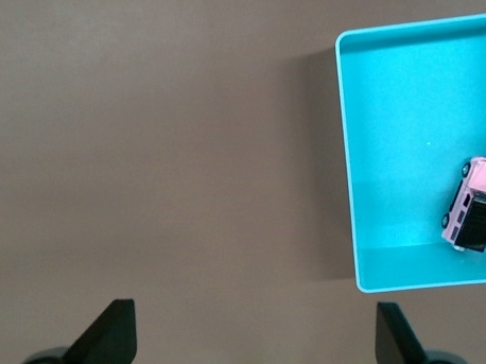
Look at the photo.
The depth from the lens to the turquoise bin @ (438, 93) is 52.3cm.
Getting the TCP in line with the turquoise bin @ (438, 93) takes 20.8cm right and 10.4cm up.
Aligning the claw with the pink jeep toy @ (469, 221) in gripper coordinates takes 23.9cm right and 5.3cm down.
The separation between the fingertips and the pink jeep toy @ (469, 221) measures 41.6cm.
